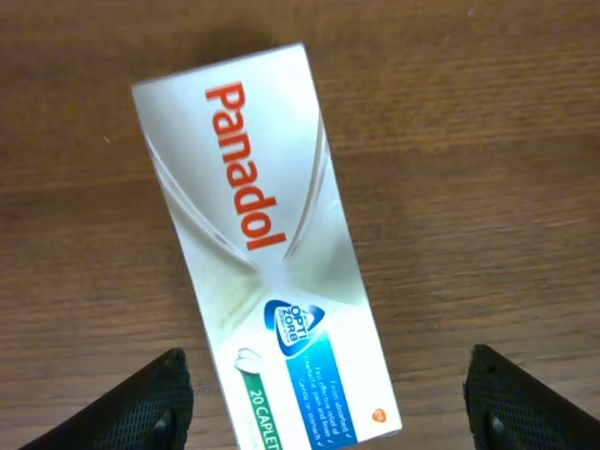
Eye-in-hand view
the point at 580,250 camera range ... 0.14 metres
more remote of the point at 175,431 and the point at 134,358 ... the point at 134,358
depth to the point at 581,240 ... 0.14 metres
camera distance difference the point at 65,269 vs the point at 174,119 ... 0.04 metres
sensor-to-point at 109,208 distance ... 0.16 metres
